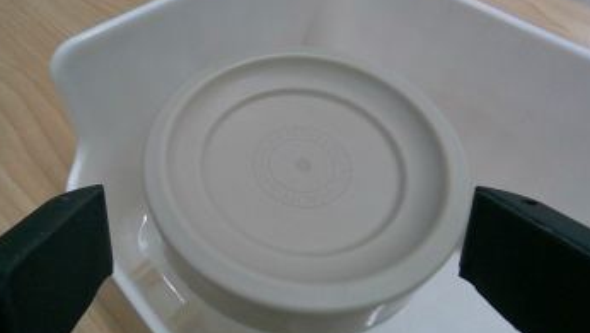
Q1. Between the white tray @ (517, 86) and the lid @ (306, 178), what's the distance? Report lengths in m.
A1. The distance separating the white tray @ (517, 86) and the lid @ (306, 178) is roughly 0.094 m.

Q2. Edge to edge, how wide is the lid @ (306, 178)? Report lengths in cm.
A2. For the lid @ (306, 178), the width is 7.5 cm.

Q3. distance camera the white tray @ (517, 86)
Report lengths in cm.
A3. From where the picture was taken, the white tray @ (517, 86) is about 13.1 cm away.

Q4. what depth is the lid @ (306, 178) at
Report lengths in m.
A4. Along the camera's viewing axis, the lid @ (306, 178) is 0.094 m out.

